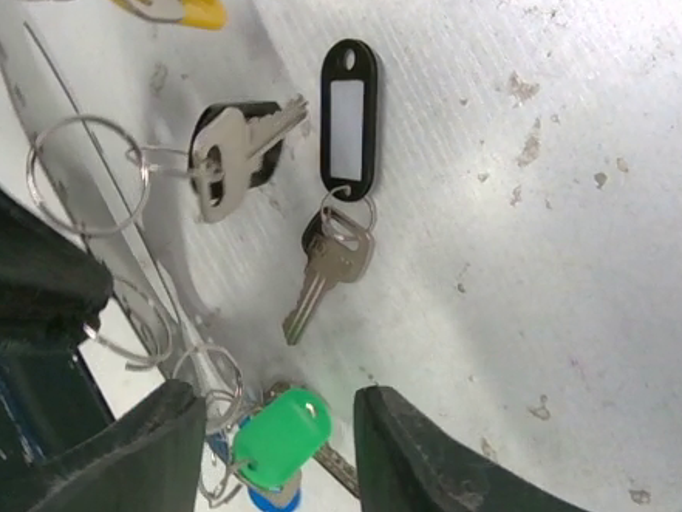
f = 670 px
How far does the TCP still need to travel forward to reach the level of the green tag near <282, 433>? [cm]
3.5 centimetres
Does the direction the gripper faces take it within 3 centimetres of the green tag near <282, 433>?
no
